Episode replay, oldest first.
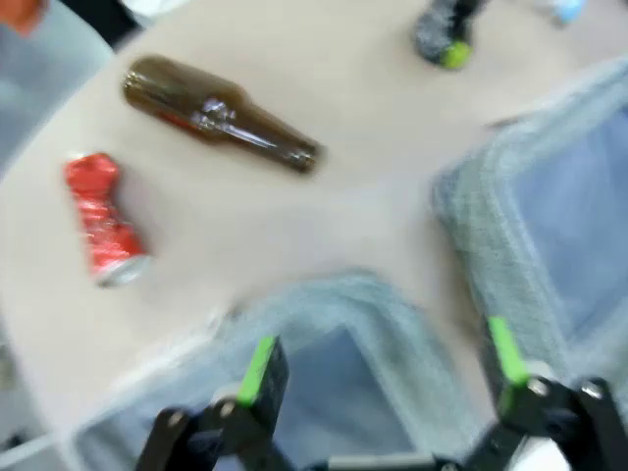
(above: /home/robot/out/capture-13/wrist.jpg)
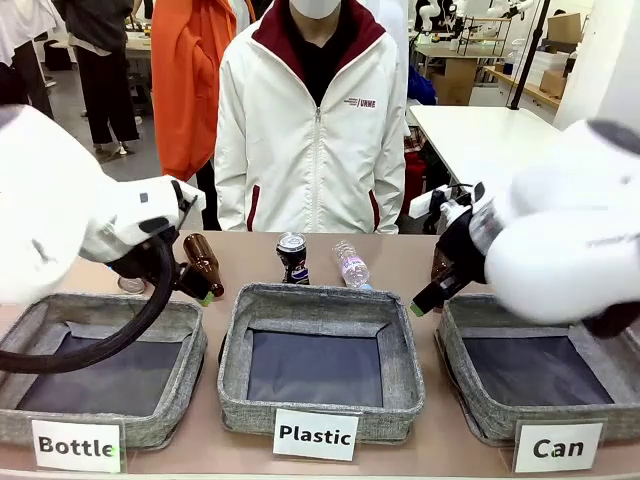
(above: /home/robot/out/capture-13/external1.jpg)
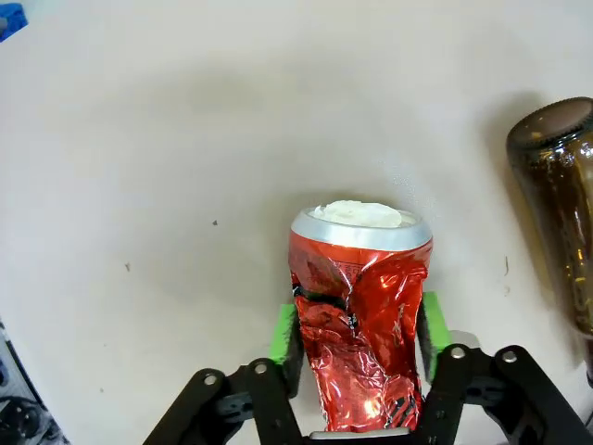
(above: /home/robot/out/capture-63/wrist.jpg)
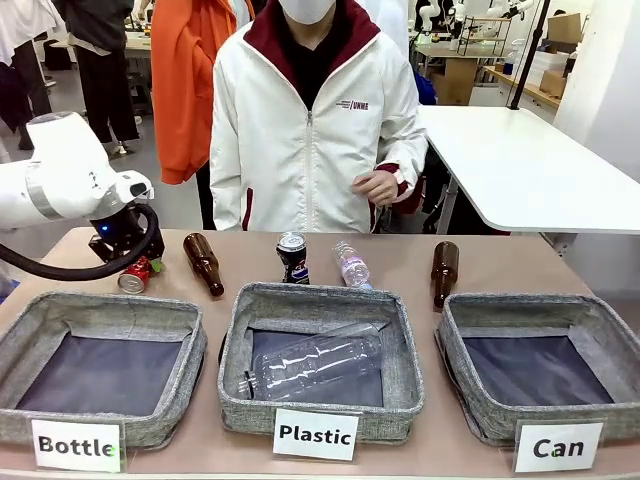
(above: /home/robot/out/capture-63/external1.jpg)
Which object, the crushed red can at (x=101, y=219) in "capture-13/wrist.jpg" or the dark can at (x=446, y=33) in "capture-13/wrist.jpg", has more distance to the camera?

Farther: the crushed red can

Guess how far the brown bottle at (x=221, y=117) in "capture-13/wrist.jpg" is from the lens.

Estimated at 24.7 centimetres.

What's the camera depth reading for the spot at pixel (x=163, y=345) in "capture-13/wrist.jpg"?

Roughly 28.1 centimetres.

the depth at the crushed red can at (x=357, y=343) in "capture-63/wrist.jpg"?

The crushed red can at (x=357, y=343) in "capture-63/wrist.jpg" sits about 11.5 centimetres away.

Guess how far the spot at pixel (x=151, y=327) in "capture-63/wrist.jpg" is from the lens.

Estimated at 15.6 centimetres.

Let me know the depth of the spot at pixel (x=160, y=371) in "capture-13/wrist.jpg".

I'd estimate 27.5 centimetres.

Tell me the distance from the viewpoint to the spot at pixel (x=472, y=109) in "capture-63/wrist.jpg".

13.2 centimetres.

